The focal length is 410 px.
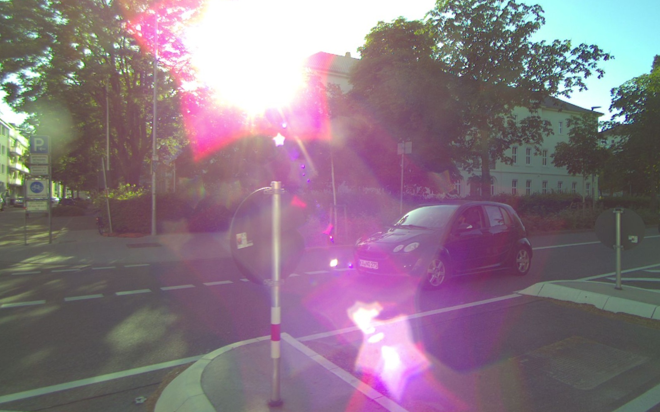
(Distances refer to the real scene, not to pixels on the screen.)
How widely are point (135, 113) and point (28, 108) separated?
550cm

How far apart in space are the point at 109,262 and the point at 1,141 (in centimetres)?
7592

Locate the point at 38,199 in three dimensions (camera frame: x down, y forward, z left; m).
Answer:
(-0.22, 13.36, 9.80)

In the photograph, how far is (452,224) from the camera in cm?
749

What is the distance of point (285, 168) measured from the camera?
22336 mm

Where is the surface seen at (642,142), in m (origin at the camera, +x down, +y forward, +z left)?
(-3.87, 26.63, -19.79)

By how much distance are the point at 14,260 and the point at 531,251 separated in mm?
11622

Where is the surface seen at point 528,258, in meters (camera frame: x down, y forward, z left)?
(1.01, 8.42, -3.97)

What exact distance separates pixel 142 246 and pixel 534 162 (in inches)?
2125

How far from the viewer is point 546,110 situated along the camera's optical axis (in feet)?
184

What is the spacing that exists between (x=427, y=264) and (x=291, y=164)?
17180mm

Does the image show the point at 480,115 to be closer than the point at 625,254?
No

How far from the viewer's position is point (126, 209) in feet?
49.2

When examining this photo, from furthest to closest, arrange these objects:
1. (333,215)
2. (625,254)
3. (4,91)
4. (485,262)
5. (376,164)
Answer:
1. (376,164)
2. (4,91)
3. (333,215)
4. (625,254)
5. (485,262)

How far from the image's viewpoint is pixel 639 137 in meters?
27.3

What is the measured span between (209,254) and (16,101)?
14.6 meters

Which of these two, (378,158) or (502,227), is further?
(378,158)

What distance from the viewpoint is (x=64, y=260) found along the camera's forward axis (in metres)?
9.62

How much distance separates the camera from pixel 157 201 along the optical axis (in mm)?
15400

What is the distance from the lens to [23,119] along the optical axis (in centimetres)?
1916

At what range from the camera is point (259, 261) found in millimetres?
9476

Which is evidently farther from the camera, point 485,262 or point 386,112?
point 386,112

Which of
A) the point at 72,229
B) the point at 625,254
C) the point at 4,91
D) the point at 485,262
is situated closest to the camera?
the point at 485,262
